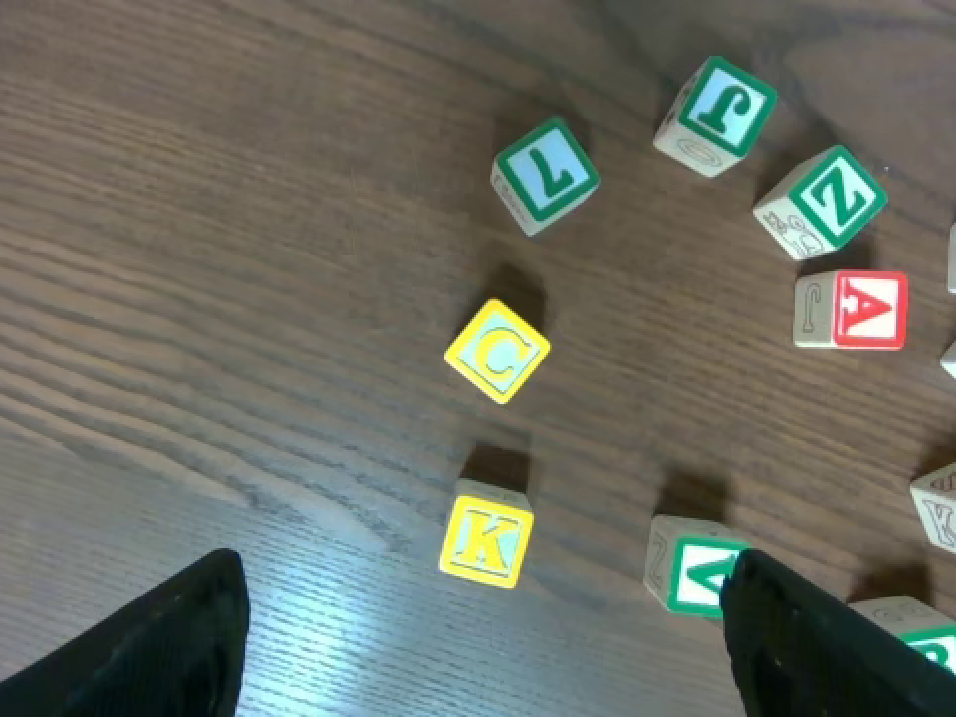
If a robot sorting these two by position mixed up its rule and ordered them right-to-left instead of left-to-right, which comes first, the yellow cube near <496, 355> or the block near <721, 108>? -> the block
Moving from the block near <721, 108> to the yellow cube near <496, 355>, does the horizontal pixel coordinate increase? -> no
